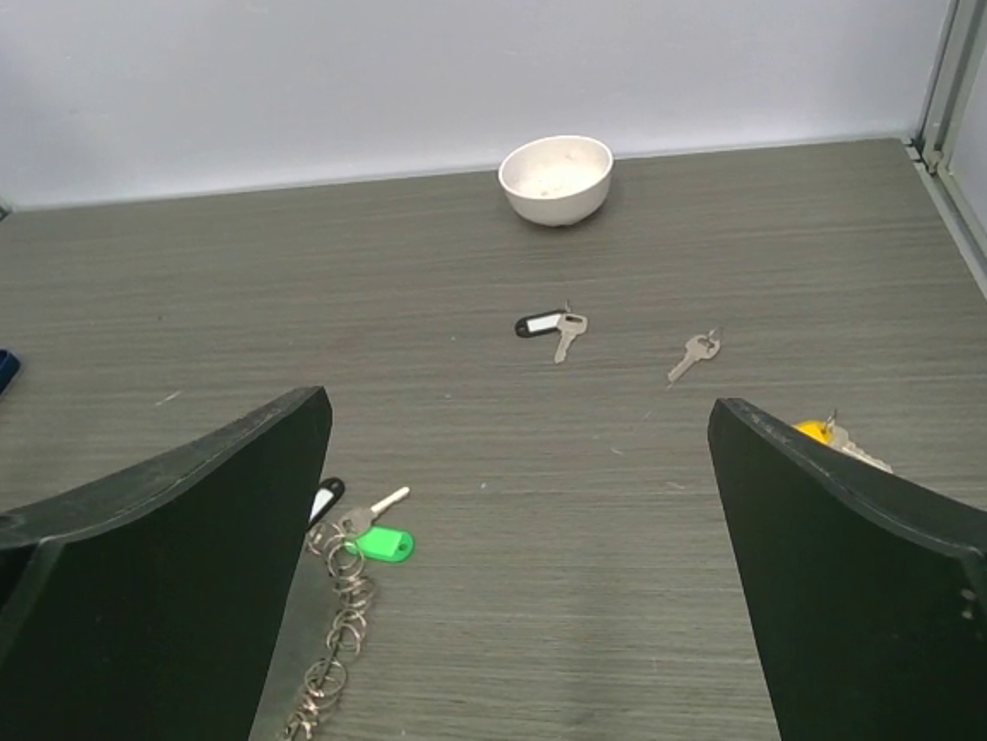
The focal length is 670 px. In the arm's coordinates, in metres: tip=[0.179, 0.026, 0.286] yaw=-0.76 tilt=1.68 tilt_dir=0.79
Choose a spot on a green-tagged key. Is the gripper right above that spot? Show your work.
Green-tagged key: pixel (381, 544)
Going straight down, the gripper lands: below the picture
Offset right in the picture ≈ -0.145 m
Offset up in the picture ≈ 0.125 m
Picture right, in the arm's axes = (cos(yaw), sin(yaw)) = (cos(-0.76), sin(-0.76)) = (0.725, -0.689)
Picture up, in the arm's axes = (-sin(yaw), cos(yaw)) = (0.689, 0.725)
Move = offset right × picture right + offset up × picture up = -0.145 × (0.725, -0.689) + 0.125 × (0.689, 0.725) = (-0.019, 0.191) m
New position = tip + move = (0.179, 0.026) + (-0.019, 0.191) = (0.160, 0.217) m
Length of the move = √((-0.019)² + 0.191²) = 0.192 m
Lined up (within 0.02 m)? 0.192 ≥ 0.02, so no
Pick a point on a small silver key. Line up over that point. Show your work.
Small silver key: pixel (701, 347)
Going straight down, the gripper lands: below the picture
Offset right in the picture ≈ 0.090 m
Offset up in the picture ≈ 0.269 m
Picture right, in the arm's axes = (cos(yaw), sin(yaw)) = (cos(-0.76), sin(-0.76)) = (0.725, -0.689)
Picture up, in the arm's axes = (-sin(yaw), cos(yaw)) = (0.689, 0.725)
Move = offset right × picture right + offset up × picture up = 0.090 × (0.725, -0.689) + 0.269 × (0.689, 0.725) = (0.251, 0.133) m
New position = tip + move = (0.179, 0.026) + (0.251, 0.133) = (0.430, 0.159) m
Length of the move = √(0.251² + 0.133²) = 0.284 m
Already lined up (within 0.02 m)? 0.284 ≥ 0.02, so no
